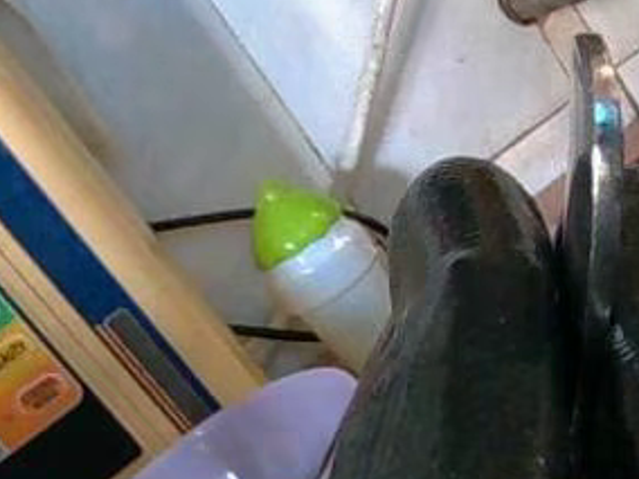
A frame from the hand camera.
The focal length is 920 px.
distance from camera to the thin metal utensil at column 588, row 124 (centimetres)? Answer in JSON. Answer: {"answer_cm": 8.0}
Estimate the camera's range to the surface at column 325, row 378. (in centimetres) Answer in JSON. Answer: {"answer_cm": 33.7}
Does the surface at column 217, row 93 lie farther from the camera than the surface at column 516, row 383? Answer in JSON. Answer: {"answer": true}
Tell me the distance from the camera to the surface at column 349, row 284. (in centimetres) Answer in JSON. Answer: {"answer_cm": 45.0}
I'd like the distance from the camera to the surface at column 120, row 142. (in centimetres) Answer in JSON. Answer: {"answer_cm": 53.2}
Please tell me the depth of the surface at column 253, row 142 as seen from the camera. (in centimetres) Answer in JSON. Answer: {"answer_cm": 54.3}
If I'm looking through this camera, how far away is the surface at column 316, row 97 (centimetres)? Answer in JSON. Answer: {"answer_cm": 54.5}
